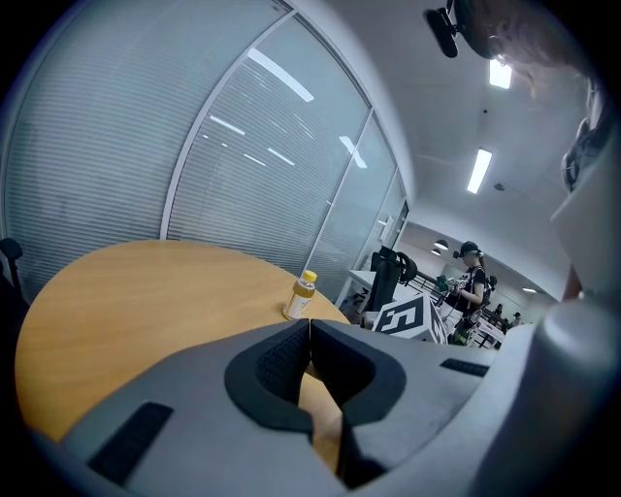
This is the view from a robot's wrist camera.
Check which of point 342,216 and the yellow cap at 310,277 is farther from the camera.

point 342,216

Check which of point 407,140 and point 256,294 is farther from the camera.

point 407,140

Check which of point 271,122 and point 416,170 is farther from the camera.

point 416,170

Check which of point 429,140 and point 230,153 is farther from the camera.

point 429,140

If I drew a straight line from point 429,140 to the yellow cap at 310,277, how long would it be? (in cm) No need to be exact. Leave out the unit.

348

